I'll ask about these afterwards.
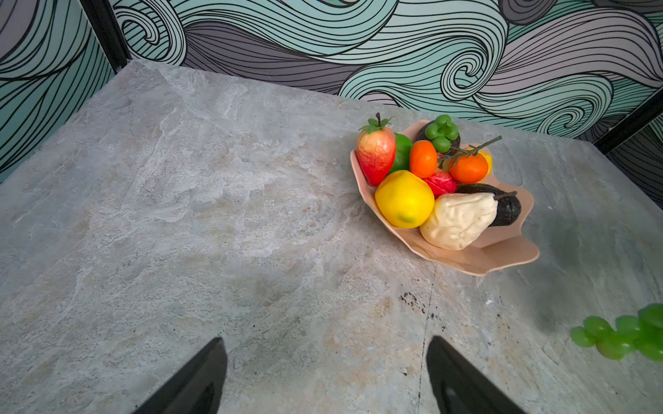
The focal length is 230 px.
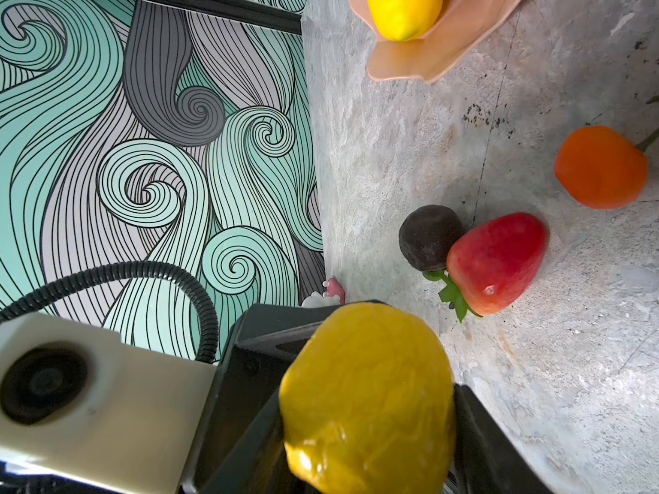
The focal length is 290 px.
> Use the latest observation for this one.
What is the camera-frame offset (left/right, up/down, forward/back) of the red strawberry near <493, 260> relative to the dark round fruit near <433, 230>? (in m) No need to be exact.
right: 0.03, down: 0.02, back: 0.05
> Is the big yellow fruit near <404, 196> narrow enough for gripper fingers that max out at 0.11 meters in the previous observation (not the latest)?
Yep.
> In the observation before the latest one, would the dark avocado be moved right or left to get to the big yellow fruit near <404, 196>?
left
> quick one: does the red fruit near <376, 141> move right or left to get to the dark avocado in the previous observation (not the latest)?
right
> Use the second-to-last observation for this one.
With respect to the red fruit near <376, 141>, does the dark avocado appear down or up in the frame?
down
